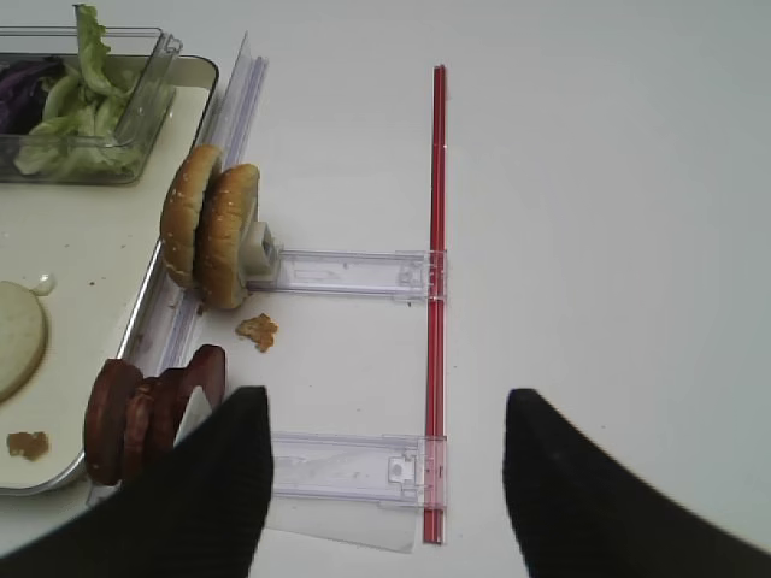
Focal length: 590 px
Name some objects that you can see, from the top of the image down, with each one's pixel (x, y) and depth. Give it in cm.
clear plastic container: [151, 53]; 46.1 cm
green lettuce: [93, 53]; 44.8 cm
purple cabbage: [23, 94]; 46.2 cm
green lettuce: [63, 96]; 45.5 cm
green lettuce: [109, 113]; 44.8 cm
green lettuce: [33, 158]; 43.4 cm
white tray: [98, 245]; 41.7 cm
brown food crumb: [262, 329]; 37.8 cm
round flat bread: [23, 332]; 36.3 cm
brown food crumb: [34, 446]; 33.4 cm
clear plastic dispenser rack: [402, 472]; 32.5 cm
red rod: [434, 530]; 30.8 cm

